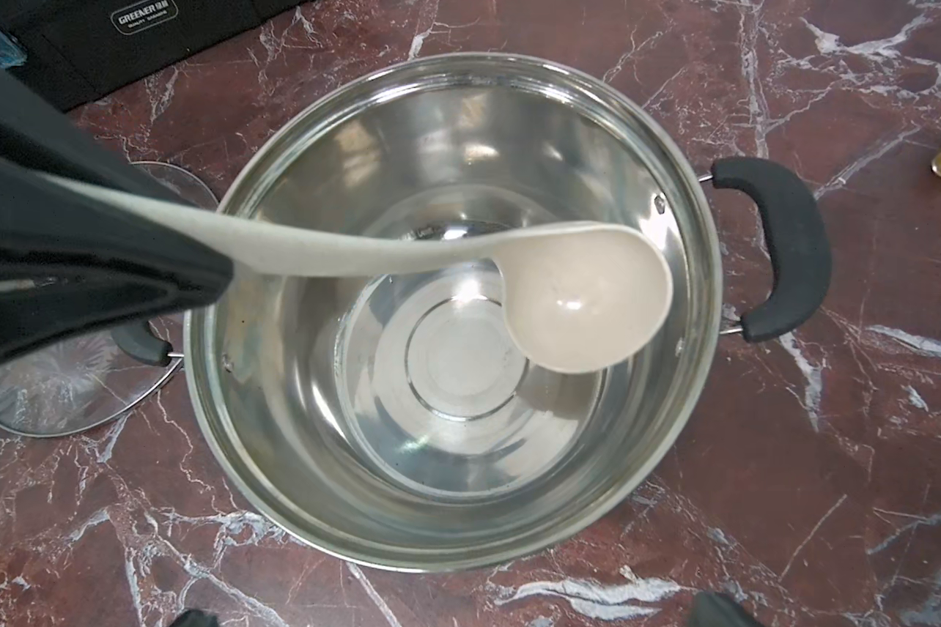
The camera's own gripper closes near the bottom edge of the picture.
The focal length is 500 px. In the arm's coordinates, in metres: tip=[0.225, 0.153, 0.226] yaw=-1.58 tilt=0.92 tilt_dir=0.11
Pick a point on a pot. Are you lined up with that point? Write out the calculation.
Pot: pixel (391, 433)
Going straight down, the gripper lands at: (510, 603)
Offset right in the image ≈ -0.076 m
Offset up in the image ≈ 0.094 m
Image right, in the arm's axes = (cos(yaw), sin(yaw)) = (cos(-1.58), sin(-1.58)) = (-0.009, -1.000)
Image up, in the arm's axes = (-sin(yaw), cos(yaw)) = (1.000, -0.009)
Move = offset right × image right + offset up × image up = -0.076 × (-0.009, -1.000) + 0.094 × (1.000, -0.009) = (0.095, 0.075) m
New position = tip + move = (0.225, 0.153) + (0.095, 0.075) = (0.320, 0.228) m
Distance to move = √(0.095² + 0.075²) = 0.121 m
Lined up (within 0.02 m)? 0.121 ≥ 0.02, so no
